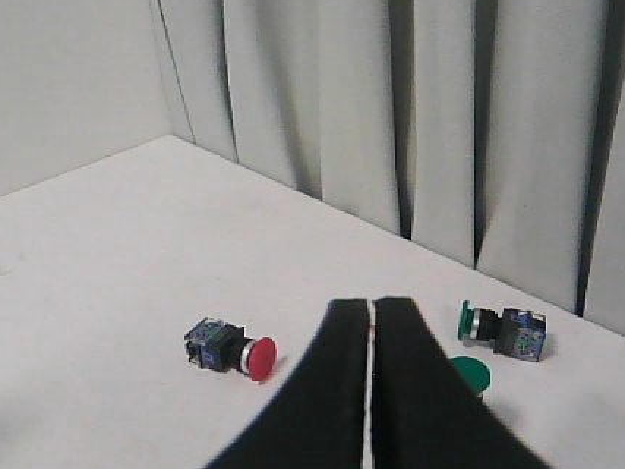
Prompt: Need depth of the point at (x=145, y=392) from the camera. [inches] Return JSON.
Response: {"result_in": 25.9}

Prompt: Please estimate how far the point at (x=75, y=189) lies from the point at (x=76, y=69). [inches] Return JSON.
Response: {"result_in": 6.1}

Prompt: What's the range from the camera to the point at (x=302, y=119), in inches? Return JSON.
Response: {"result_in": 35.4}

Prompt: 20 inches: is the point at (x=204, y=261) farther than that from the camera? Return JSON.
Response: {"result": true}

